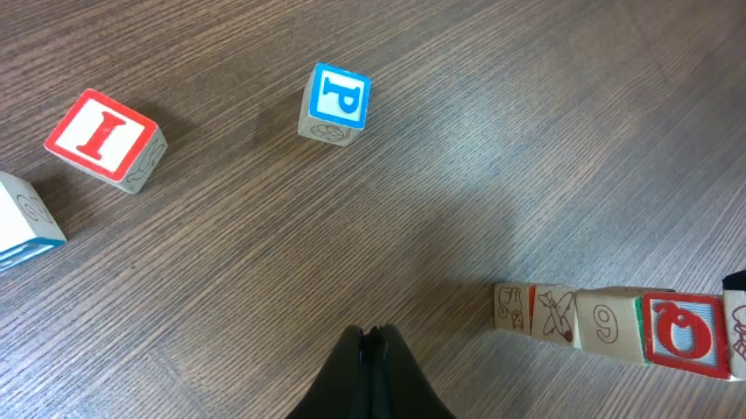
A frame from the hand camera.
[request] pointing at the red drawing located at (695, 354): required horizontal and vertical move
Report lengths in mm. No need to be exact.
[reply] 123 mm to the right / 40 mm down
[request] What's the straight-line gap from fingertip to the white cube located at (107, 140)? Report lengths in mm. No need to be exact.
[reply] 136 mm
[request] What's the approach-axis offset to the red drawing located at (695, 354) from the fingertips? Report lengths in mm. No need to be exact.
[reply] 34 mm
